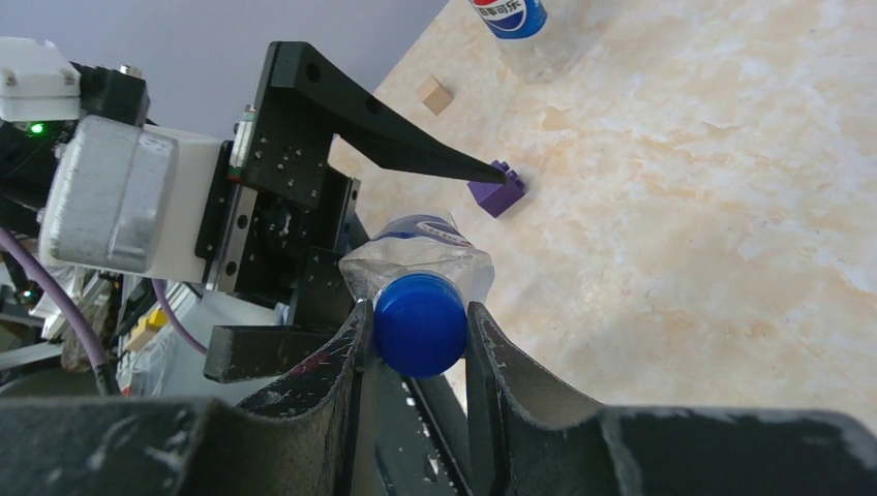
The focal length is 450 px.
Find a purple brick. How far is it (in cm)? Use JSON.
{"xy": [497, 196], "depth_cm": 42.4}
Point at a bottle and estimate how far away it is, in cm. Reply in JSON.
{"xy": [427, 299], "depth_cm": 13.4}
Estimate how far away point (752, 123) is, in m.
0.328
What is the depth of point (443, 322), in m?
0.134
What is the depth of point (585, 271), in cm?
36.7
